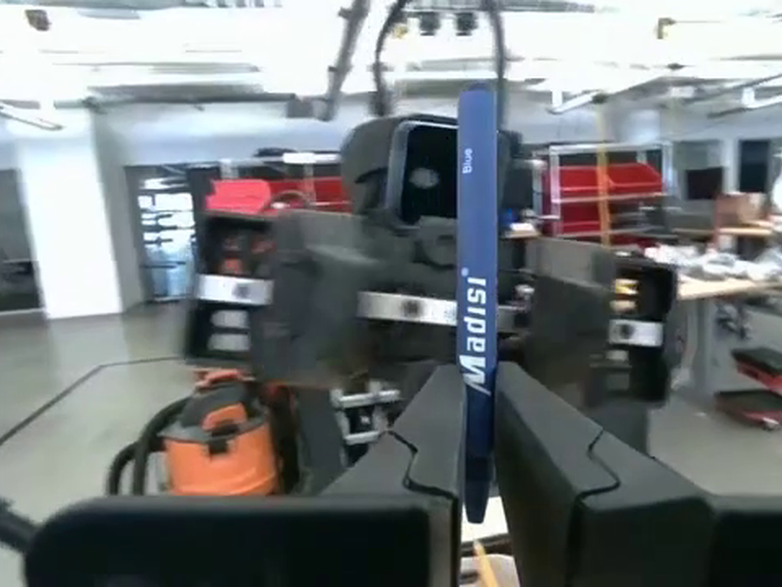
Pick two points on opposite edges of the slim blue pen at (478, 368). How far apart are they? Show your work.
Actual size ≈ 8.4 cm
Edges: (478, 87), (478, 522)
Apparent size = 522 - 87 = 435 px
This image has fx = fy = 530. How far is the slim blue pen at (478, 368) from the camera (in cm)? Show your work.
Distance from the camera = focal length * actual size / apparent size = 530 * 8.4 / 435 = 10.2 cm
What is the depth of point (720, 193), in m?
4.037
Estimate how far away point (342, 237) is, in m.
0.190
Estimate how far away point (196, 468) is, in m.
2.028
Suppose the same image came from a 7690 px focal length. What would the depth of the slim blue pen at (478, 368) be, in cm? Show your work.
Distance from the camera = focal length * actual size / apparent size = 7690 * 8.4 / 435 = 148.5 cm
